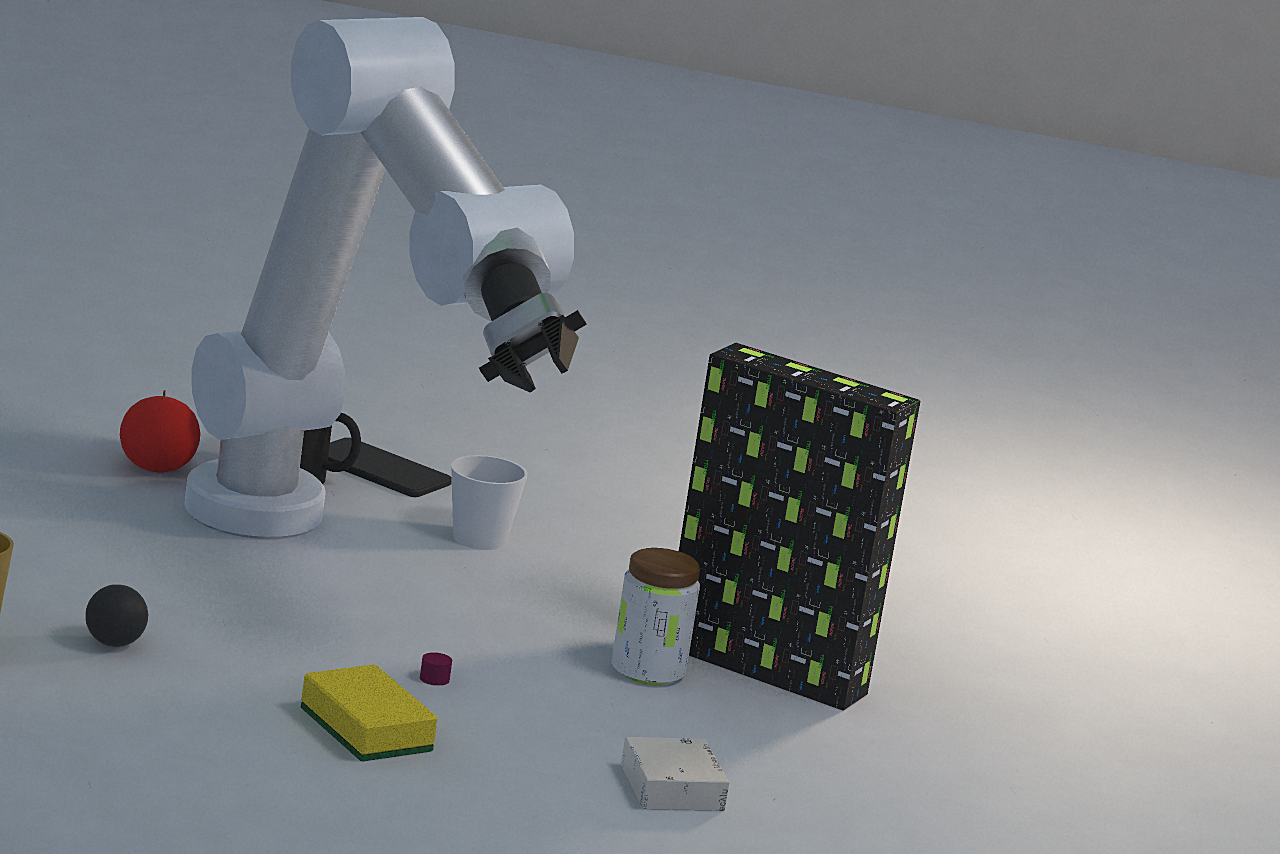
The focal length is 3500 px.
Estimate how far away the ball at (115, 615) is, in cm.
316.1
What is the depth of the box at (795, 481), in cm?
339.0
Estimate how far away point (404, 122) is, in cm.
324.0
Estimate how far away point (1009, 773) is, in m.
3.204
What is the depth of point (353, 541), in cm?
350.2
